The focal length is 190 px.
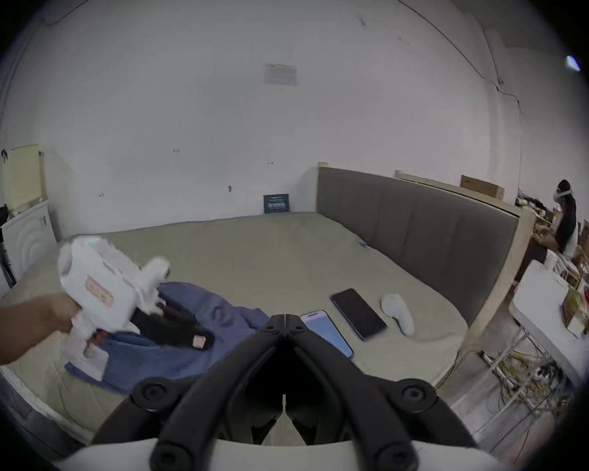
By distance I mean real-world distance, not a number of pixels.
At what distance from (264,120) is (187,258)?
0.958 m

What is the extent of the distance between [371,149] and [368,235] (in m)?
1.001

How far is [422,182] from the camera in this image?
1278 mm

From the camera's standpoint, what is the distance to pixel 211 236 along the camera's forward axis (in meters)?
0.869

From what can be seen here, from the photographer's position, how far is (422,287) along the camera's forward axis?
0.476 meters

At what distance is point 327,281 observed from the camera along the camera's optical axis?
56.3 centimetres

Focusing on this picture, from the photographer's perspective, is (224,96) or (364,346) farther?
(224,96)

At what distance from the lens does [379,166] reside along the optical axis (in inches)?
57.20

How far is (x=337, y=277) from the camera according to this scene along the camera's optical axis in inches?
22.64

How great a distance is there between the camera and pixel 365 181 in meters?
0.761

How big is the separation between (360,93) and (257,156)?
0.985 meters

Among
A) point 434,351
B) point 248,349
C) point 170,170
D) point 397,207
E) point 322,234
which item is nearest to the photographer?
point 248,349

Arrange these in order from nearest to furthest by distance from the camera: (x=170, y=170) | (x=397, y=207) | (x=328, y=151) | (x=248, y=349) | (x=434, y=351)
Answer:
(x=248, y=349), (x=434, y=351), (x=397, y=207), (x=170, y=170), (x=328, y=151)

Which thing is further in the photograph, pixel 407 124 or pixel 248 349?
pixel 407 124

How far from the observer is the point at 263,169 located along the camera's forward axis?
1182mm

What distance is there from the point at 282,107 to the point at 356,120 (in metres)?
0.594

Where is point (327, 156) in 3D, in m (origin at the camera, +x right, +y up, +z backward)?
(0.247, 0.576, -1.287)

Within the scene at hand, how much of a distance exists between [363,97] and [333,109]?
0.323 meters

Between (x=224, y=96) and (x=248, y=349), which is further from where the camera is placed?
(x=224, y=96)

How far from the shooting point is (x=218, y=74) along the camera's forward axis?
32.83 inches

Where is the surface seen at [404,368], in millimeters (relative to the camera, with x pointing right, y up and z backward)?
(235, -279, -289)

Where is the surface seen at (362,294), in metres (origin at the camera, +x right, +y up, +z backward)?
(0.195, -0.168, -0.500)

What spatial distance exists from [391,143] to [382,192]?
3.674ft
